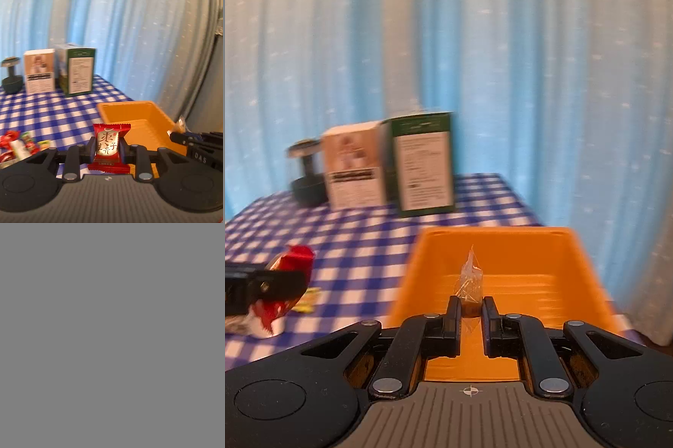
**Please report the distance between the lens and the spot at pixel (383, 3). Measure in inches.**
23.8

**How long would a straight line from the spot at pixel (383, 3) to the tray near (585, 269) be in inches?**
32.1

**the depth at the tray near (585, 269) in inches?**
11.5

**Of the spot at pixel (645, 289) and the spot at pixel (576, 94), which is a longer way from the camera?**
spot at pixel (645, 289)

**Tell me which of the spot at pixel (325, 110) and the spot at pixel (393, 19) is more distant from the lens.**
spot at pixel (325, 110)

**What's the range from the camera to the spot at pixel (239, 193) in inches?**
44.5

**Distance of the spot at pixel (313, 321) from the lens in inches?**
13.0

